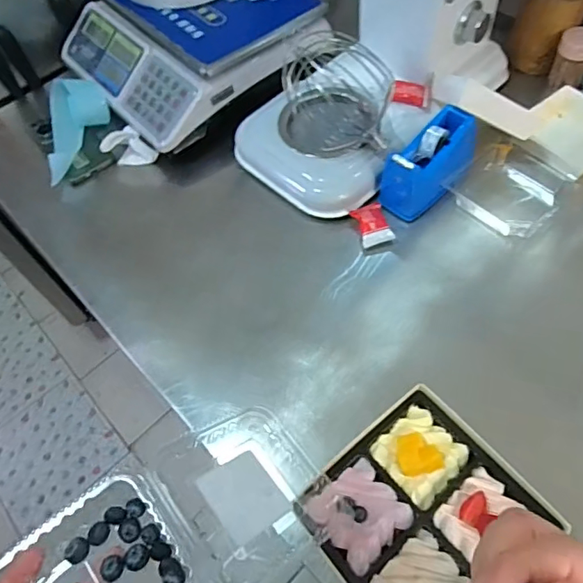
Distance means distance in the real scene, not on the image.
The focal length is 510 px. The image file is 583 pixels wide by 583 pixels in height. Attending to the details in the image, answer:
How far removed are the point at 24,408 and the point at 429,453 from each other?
125.6 cm

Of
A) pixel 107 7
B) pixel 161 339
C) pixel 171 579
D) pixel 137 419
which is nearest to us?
pixel 171 579

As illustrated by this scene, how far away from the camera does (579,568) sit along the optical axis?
20.3 cm

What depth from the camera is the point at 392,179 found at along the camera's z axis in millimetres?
625

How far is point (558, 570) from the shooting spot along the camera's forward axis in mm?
203

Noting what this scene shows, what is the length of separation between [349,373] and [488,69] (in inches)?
20.16

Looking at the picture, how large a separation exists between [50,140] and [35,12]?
225 millimetres

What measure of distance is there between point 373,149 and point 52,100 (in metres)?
0.505

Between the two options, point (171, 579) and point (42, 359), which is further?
point (42, 359)

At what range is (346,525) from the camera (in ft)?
1.535

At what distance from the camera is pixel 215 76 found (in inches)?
27.43

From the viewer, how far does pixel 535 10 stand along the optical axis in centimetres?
71.5

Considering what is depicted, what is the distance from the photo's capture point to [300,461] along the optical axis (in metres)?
0.525

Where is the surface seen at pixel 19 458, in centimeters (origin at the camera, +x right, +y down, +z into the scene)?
(-69.6, 42.5, 134.8)

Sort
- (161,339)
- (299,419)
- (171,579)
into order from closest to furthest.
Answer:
1. (171,579)
2. (299,419)
3. (161,339)

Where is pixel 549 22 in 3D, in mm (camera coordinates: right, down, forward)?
(371, -386, 709)

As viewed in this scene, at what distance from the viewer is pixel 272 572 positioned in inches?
45.36

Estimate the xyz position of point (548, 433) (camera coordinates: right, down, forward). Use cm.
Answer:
(27.8, 15.2, 55.3)

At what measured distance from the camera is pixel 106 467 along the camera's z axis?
4.386ft

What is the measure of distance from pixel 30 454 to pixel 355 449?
115.6 cm

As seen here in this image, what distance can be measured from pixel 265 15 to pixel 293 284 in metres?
0.405

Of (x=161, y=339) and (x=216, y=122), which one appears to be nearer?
(x=161, y=339)

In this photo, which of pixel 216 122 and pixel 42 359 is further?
pixel 42 359
